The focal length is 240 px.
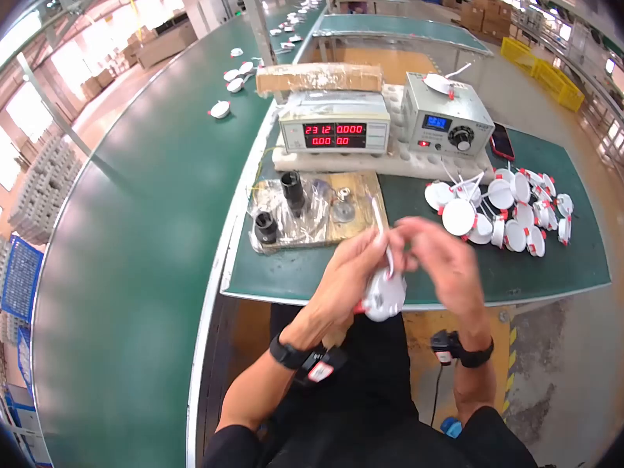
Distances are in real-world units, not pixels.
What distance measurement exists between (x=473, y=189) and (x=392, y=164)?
0.19 m

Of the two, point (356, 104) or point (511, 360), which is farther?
point (511, 360)

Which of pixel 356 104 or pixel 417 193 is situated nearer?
pixel 356 104

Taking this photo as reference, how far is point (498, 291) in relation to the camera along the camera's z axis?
1.243ft

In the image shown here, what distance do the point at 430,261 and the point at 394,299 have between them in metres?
0.07

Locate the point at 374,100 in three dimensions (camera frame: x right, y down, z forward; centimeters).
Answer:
(13.0, -27.8, 43.3)

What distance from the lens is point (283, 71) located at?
46.7 centimetres

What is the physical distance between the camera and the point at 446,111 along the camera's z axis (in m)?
0.39

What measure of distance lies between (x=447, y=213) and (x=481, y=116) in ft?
0.78

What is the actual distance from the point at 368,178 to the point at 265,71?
36.2cm

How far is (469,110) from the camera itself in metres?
0.38

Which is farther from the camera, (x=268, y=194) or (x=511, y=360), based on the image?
(x=511, y=360)

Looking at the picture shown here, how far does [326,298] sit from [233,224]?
13.66 inches

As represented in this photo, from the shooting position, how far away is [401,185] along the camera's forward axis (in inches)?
20.36

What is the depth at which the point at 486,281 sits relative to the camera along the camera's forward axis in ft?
1.29

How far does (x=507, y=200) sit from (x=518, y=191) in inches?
1.51

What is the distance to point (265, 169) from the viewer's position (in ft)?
1.90

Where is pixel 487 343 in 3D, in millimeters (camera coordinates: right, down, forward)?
(238, 150, 235)

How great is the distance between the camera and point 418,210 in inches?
18.96

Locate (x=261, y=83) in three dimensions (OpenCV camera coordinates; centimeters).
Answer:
(-12.1, -36.3, 48.6)

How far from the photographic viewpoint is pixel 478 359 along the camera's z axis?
255 mm
